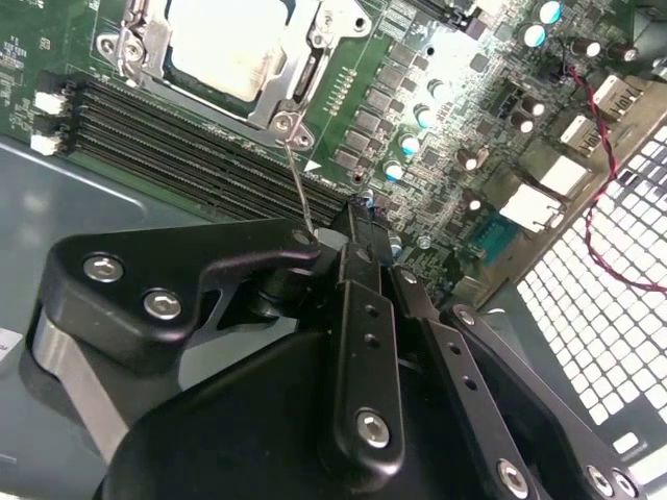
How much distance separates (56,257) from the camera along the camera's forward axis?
67 millimetres

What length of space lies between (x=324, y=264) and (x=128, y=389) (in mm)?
62

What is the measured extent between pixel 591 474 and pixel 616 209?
11.8 cm

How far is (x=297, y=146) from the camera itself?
0.648 ft

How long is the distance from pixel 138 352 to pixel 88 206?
164mm

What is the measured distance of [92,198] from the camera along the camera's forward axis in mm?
201

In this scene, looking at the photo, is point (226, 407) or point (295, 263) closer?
point (226, 407)

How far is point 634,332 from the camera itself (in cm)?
13.3

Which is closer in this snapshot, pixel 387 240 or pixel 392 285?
pixel 392 285

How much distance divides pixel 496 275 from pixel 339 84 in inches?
4.75

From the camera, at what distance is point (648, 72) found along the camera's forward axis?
166mm

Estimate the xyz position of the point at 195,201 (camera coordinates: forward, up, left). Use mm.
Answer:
(214, 24, 71)

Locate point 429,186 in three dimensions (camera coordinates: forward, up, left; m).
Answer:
(0.209, 0.031, -0.050)

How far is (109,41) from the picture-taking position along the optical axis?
0.177 m

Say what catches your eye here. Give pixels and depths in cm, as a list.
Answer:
- cpu (224,47): 17.0 cm

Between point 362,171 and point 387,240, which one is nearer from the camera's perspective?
point 387,240

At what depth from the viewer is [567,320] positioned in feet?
0.526

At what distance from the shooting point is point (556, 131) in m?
0.184
